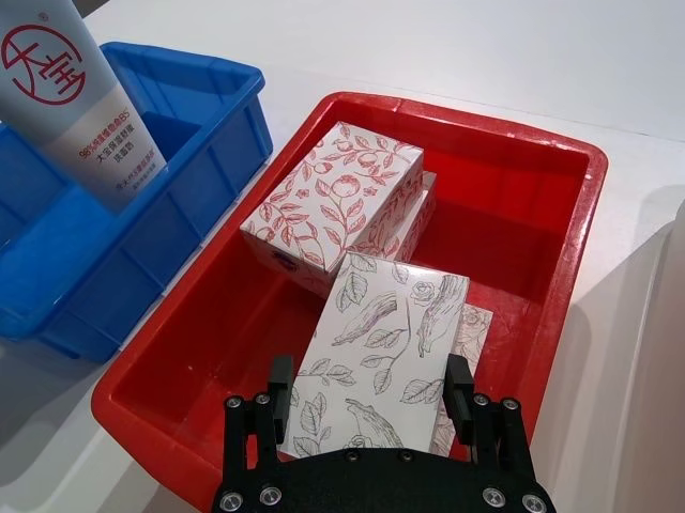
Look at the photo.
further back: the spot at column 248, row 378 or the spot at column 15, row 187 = spot at column 15, row 187
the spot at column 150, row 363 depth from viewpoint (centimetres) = 22.6
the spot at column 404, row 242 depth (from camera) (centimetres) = 26.6
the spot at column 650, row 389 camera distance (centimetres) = 24.0
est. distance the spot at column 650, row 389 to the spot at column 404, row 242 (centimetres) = 16.5
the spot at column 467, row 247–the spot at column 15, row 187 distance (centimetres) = 38.6
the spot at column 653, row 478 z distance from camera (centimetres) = 21.3
